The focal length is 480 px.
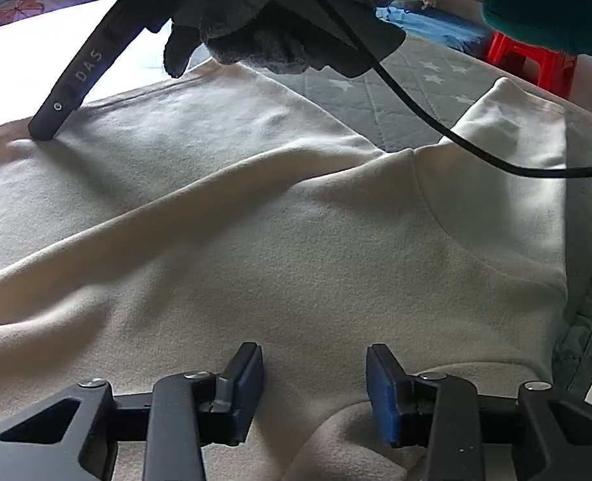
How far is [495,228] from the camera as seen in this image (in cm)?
23.5

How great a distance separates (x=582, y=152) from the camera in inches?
12.40

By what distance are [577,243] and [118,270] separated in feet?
0.75

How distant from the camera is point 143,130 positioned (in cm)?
29.0

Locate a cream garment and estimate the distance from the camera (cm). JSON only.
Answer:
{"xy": [209, 252], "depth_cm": 21.0}

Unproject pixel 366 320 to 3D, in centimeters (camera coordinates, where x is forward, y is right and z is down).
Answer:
(18.8, 2.8, 3.2)

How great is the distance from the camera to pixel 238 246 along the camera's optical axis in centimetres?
21.6

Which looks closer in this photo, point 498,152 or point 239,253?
point 239,253

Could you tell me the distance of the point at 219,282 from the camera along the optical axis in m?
0.20

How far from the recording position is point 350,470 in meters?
0.14

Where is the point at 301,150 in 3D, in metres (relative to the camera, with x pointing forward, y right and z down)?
(0.267, 0.003, -0.051)

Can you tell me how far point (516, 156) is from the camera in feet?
0.98

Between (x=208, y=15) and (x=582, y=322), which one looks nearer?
(x=582, y=322)

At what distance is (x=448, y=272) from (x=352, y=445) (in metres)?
0.10

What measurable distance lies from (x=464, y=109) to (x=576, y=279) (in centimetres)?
21.4

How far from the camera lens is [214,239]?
217 millimetres

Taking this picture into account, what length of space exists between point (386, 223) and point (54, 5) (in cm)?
192.0
